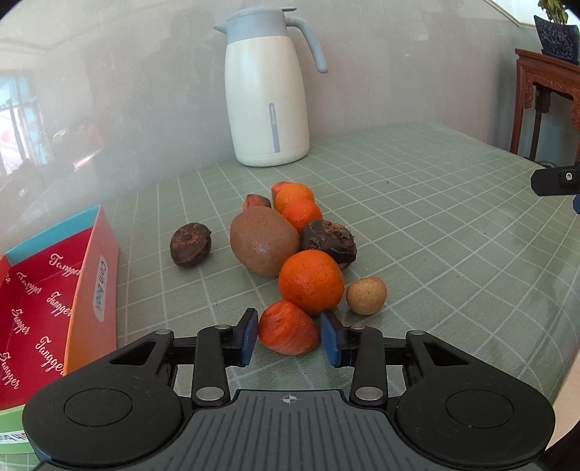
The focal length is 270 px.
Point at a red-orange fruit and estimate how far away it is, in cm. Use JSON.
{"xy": [288, 333], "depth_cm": 14.1}
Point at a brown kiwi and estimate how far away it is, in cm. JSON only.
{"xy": [264, 244], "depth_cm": 19.2}
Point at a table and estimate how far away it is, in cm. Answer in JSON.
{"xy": [435, 225], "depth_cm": 24.9}
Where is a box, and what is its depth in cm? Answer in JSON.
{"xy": [96, 275], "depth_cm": 17.3}
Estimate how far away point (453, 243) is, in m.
0.223
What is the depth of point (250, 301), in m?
0.196
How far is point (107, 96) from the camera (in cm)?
34.1
